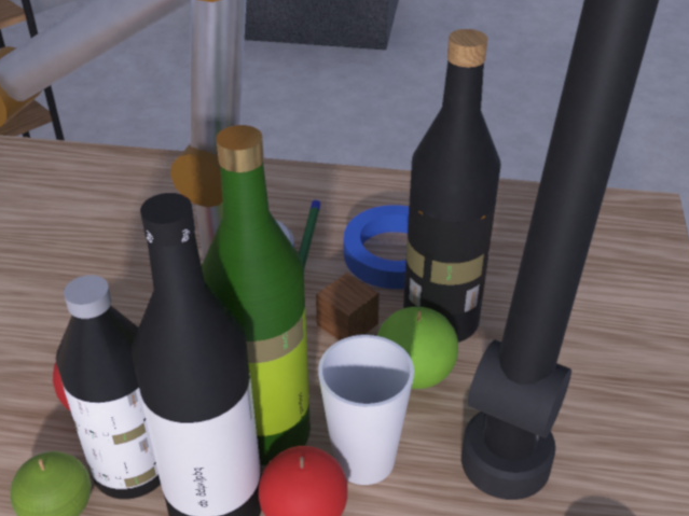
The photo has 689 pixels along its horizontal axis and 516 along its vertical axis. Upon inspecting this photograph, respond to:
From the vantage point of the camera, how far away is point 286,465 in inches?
26.25

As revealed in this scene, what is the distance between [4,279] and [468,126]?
0.513 meters

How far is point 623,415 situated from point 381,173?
0.419 meters

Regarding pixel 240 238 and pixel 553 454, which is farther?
pixel 553 454

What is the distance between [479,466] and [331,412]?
0.130 metres

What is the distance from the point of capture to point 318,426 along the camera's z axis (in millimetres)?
773

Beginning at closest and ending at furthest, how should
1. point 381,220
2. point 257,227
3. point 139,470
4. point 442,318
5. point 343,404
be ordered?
point 257,227, point 343,404, point 139,470, point 442,318, point 381,220

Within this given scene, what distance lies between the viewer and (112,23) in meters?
0.674

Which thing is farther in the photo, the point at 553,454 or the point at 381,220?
the point at 381,220

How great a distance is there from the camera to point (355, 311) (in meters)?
0.822

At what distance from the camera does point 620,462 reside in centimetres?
74.3

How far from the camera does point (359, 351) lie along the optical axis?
70.6cm

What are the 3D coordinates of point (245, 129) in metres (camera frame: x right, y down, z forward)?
(-0.065, -0.084, 0.580)

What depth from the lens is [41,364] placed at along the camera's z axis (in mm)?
828

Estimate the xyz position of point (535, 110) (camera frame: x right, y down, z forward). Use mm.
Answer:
(575, -445, 2658)

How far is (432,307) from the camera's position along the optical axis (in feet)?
2.683

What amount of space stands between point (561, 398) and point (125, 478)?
1.133 feet
